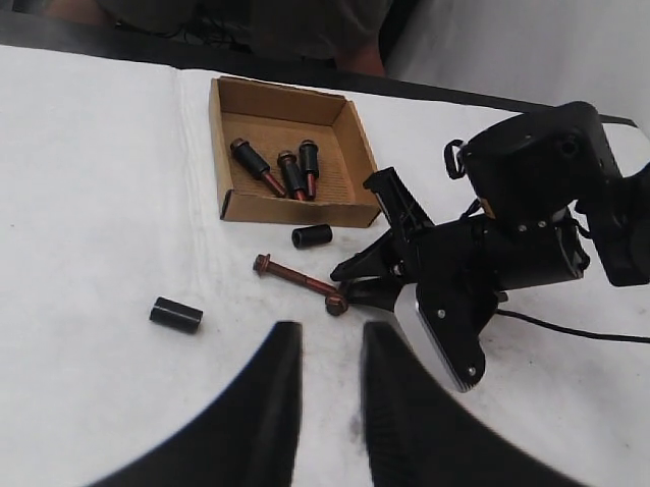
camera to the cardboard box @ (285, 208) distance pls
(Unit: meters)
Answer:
Depth: 0.440 meters.
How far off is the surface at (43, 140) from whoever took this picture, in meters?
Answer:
Somewhere near 0.426 meters.
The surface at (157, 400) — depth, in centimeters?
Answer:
Maybe 33.3 centimeters.
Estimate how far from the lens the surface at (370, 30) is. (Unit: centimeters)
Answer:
Somewhere near 103.9 centimeters.
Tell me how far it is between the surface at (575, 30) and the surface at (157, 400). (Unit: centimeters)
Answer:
I get 103.1 centimeters.
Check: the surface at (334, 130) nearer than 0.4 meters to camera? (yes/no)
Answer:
no
